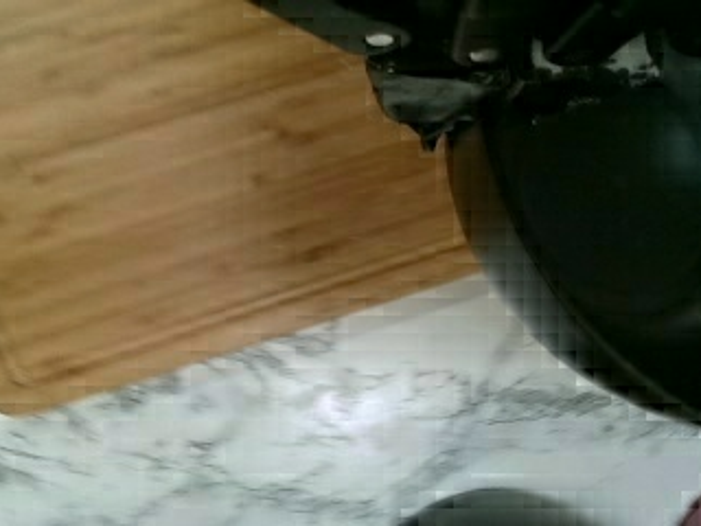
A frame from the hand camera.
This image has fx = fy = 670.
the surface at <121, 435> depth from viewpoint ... 37.3 centimeters
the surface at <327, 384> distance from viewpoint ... 37.9 centimeters
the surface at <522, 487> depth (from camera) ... 37.6 centimeters
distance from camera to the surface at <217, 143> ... 38.0 centimeters
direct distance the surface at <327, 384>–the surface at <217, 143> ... 14.9 centimeters
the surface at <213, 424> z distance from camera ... 37.5 centimeters
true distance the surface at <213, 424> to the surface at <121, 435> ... 5.1 centimeters
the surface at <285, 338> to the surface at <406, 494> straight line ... 10.8 centimeters
